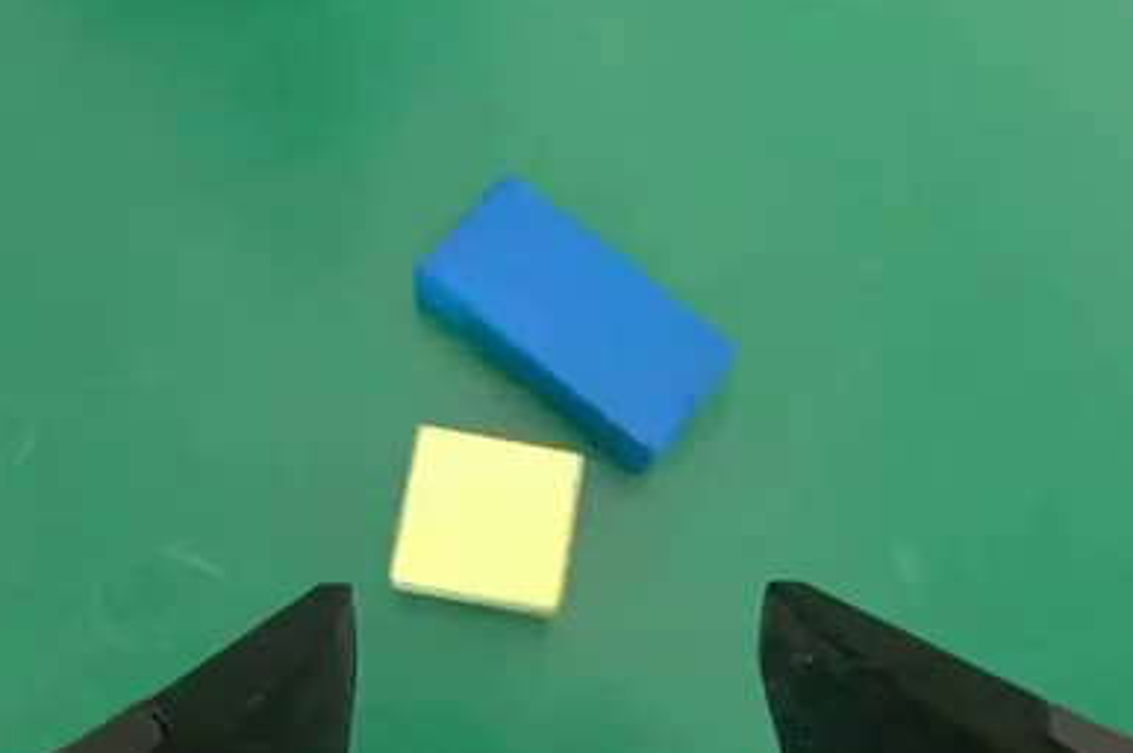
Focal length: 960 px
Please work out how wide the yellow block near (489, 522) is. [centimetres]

3.1 cm

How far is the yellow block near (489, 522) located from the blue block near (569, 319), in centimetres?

4.3 cm

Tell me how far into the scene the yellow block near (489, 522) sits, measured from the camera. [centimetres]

17.2 cm

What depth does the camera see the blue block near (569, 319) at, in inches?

7.3 in

